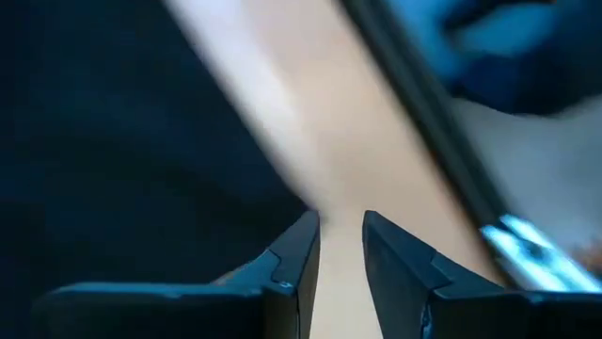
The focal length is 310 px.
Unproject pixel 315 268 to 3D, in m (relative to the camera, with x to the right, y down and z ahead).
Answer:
(0.003, 0.027, 0.086)

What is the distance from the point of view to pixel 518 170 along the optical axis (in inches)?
6.66

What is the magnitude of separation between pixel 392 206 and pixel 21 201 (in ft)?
0.720

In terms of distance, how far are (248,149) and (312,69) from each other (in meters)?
0.059

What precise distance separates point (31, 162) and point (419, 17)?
0.796 feet

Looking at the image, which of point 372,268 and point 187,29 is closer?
point 372,268

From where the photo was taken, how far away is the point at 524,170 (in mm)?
169

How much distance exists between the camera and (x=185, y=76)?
0.179 metres

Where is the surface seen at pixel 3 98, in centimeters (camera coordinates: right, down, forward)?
(-17.8, -4.4, 17.9)

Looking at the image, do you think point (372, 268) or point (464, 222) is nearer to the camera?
point (372, 268)

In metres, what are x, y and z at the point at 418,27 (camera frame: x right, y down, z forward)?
(0.065, -0.082, 0.172)

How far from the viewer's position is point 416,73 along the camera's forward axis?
172 millimetres

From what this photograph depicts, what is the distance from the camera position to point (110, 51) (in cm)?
17.9

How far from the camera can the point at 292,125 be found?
177mm

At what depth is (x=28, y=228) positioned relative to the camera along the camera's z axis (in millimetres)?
180

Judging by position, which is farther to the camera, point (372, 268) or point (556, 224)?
point (556, 224)

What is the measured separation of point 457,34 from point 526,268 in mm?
135

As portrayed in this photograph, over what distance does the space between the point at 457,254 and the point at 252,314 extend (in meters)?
0.167

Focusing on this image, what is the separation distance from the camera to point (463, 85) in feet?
0.560

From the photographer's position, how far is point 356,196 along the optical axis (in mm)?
174

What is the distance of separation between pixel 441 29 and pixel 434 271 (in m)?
0.157
